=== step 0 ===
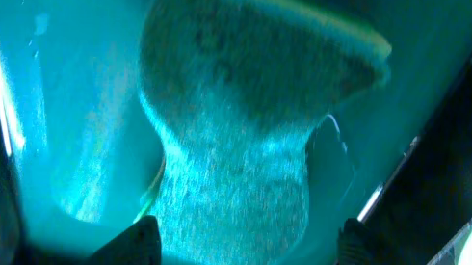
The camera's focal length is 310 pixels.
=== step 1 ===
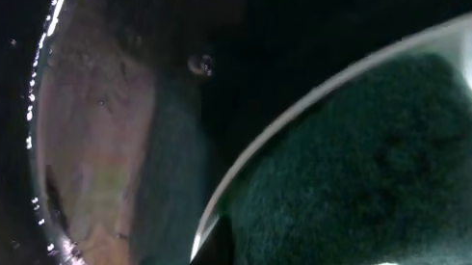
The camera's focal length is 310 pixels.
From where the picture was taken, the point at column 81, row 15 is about 7.5 cm away.
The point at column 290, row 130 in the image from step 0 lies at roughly 9.9 cm from the camera.
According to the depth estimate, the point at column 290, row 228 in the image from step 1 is 7.1 cm from the camera.
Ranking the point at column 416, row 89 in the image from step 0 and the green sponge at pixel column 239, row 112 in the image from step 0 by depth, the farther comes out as the point at column 416, row 89 in the image from step 0.
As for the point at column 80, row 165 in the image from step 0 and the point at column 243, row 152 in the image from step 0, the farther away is the point at column 80, row 165 in the image from step 0.
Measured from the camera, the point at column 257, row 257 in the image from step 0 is 13.7 cm away.
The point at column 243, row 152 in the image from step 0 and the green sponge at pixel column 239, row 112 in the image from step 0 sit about 1.6 cm from each other.
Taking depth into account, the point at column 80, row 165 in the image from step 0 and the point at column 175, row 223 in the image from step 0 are 5.6 cm apart.
